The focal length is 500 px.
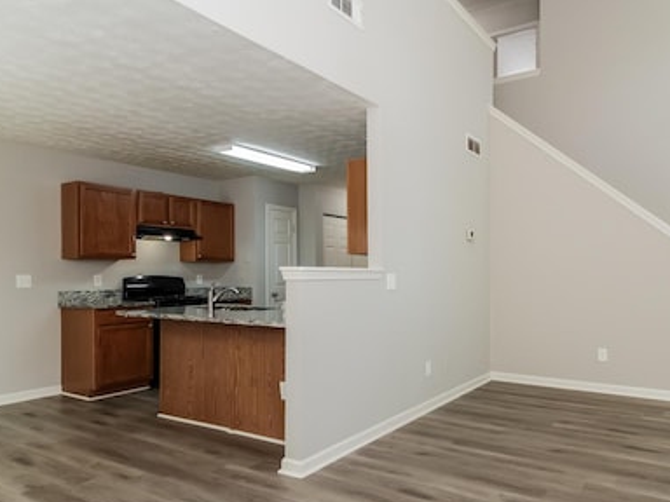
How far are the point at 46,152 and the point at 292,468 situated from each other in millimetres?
4376

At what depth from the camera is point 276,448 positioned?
142 inches

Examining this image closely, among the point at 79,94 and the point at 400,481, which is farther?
the point at 79,94

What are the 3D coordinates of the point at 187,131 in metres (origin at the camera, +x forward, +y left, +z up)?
(4.85, 1.33, 1.08)

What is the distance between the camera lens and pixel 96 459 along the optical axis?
346cm

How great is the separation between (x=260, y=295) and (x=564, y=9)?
5.59m

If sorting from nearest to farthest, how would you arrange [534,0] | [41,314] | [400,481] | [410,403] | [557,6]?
1. [400,481]
2. [410,403]
3. [41,314]
4. [557,6]
5. [534,0]

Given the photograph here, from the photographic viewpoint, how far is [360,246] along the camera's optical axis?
4271 mm

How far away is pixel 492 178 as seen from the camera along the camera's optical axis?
576 cm

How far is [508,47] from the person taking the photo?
742 cm

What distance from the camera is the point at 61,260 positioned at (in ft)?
18.6

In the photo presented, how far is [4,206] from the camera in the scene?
5269 mm

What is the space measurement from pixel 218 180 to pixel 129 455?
15.4 ft

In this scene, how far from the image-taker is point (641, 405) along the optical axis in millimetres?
4412

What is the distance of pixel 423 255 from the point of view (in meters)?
4.45

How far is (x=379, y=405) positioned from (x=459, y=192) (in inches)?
93.7

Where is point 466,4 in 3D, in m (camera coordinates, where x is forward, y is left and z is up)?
(8.05, -2.12, 3.88)

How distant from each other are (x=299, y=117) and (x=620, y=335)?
12.5 feet

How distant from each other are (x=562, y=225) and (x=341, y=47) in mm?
3150

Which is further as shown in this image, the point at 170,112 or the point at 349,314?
the point at 170,112

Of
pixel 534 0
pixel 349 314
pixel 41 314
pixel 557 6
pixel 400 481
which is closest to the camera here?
pixel 400 481

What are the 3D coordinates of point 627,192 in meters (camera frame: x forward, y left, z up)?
(5.83, -3.55, 0.70)

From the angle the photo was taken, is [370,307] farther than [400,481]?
Yes
